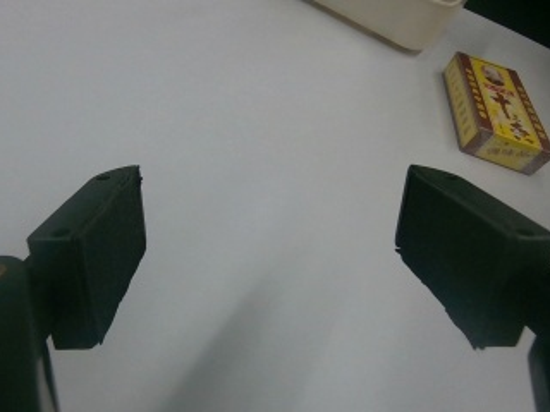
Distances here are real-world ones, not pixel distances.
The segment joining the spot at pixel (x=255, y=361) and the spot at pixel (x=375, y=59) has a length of 30.3 cm.
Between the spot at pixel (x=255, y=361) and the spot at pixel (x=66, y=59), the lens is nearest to the spot at pixel (x=255, y=361).
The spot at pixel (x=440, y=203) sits 7.9 cm from the camera.
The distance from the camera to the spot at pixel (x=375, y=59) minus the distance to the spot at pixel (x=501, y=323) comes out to 28.1 cm.
